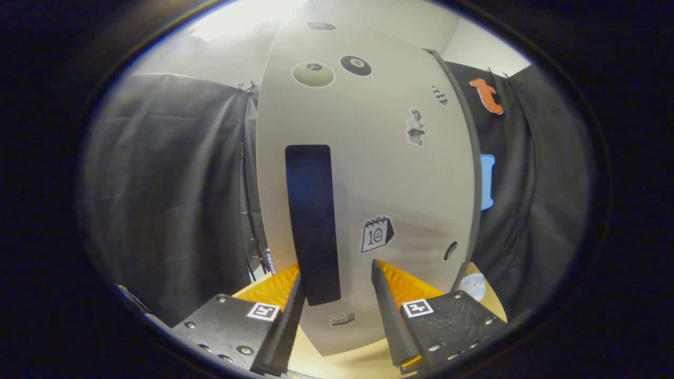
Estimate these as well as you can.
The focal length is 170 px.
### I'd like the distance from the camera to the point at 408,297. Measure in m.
0.082

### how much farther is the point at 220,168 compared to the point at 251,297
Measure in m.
0.571

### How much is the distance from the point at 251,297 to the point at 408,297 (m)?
0.096

